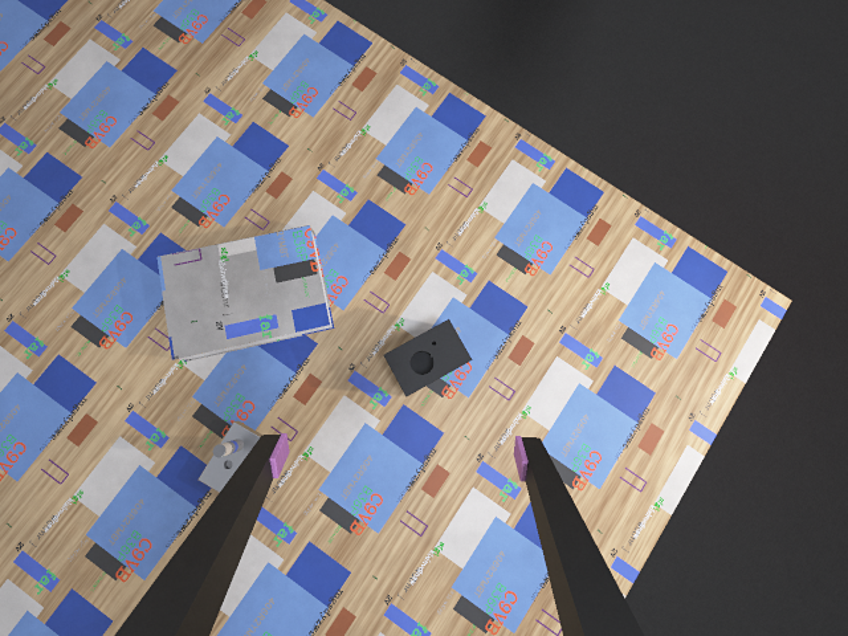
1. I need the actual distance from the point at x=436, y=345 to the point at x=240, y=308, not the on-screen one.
219 mm
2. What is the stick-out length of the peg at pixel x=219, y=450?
46 mm
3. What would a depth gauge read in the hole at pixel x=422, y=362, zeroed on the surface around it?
16 mm
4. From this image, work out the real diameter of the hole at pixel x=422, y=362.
24 mm
